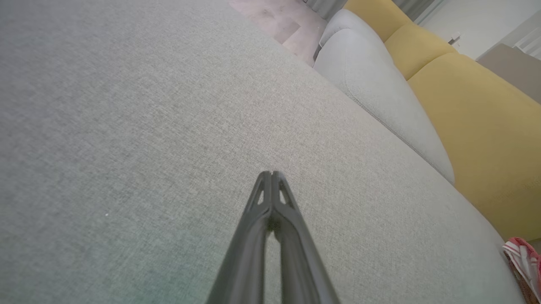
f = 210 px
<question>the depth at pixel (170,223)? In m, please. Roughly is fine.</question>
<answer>0.13 m</answer>
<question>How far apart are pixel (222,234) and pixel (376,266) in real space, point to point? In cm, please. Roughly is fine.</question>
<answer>15 cm</answer>
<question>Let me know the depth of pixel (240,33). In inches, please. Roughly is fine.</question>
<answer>12 in</answer>
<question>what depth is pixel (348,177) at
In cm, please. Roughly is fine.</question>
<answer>23 cm</answer>
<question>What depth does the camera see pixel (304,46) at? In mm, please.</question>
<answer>1751 mm</answer>
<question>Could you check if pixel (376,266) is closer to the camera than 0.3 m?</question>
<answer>yes</answer>
